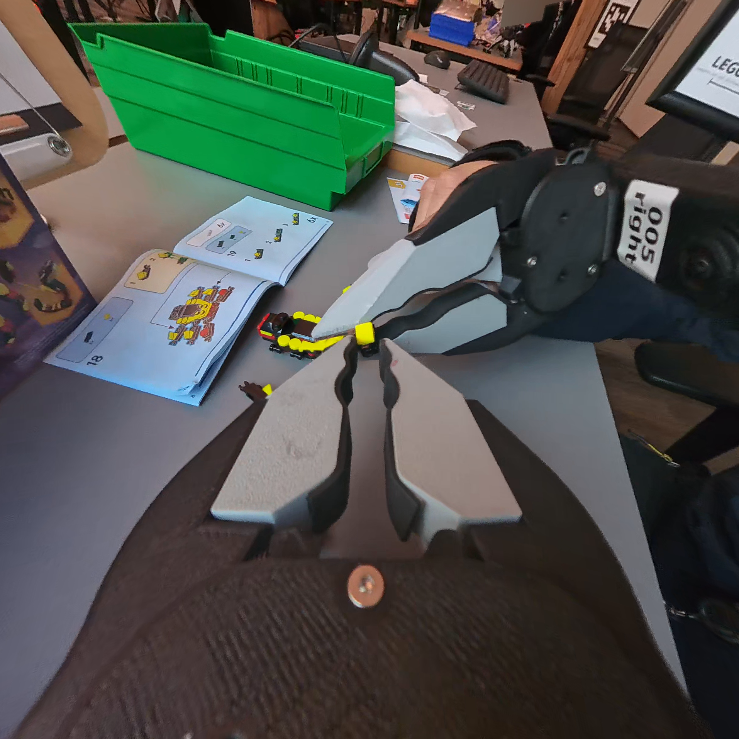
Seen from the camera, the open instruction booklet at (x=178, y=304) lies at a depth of 8.6 inches.
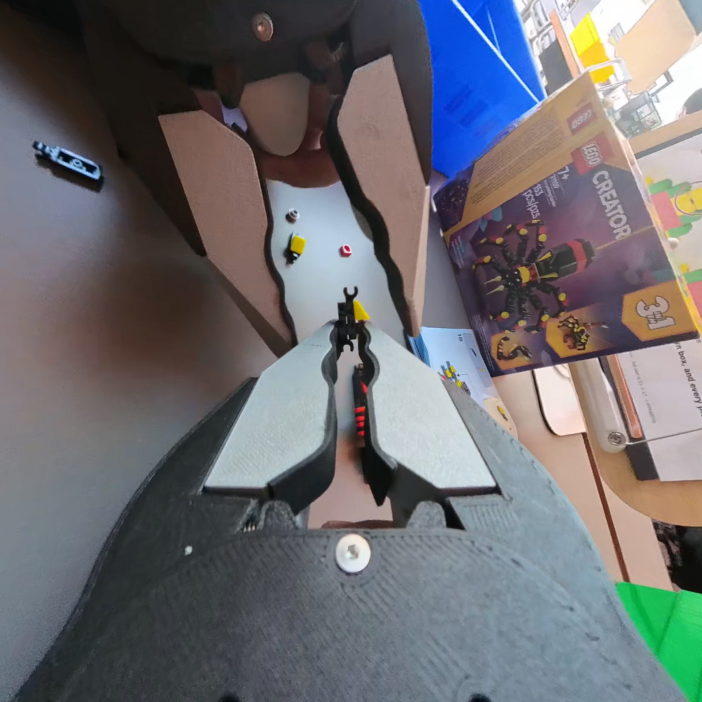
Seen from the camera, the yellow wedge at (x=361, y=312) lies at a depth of 4.9 inches.
